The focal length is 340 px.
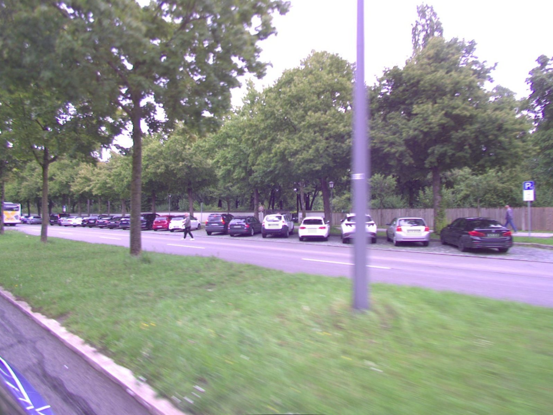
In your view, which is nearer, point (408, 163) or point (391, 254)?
point (391, 254)

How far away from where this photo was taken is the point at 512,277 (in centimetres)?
817

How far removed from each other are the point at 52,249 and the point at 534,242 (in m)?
20.8

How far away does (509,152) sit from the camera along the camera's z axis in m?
17.1

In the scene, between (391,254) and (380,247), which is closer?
(391,254)

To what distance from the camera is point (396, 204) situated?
111ft

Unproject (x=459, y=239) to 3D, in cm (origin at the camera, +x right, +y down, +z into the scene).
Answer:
(825, 138, 1526)

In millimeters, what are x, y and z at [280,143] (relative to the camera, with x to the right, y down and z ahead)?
(320, -4253, 23560)

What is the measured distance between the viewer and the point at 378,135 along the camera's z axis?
1839 centimetres

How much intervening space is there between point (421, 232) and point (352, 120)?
14.2 meters

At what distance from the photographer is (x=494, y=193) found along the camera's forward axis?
2823 centimetres

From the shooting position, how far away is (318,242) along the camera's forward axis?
2043cm

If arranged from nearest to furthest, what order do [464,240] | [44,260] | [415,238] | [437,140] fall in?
[44,260], [464,240], [415,238], [437,140]

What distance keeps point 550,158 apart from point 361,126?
1300 inches

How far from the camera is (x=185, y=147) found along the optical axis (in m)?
34.1

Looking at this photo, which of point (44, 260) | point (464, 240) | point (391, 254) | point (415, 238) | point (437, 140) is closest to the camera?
point (44, 260)

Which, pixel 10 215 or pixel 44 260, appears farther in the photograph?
pixel 10 215

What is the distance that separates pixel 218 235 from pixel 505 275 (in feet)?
72.1

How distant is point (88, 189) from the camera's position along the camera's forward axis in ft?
157

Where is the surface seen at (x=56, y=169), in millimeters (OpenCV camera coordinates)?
(-35655, -6041, 57340)

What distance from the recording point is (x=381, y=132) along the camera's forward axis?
19.1 meters

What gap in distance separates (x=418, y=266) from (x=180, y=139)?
2984 cm

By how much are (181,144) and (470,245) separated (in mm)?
30045
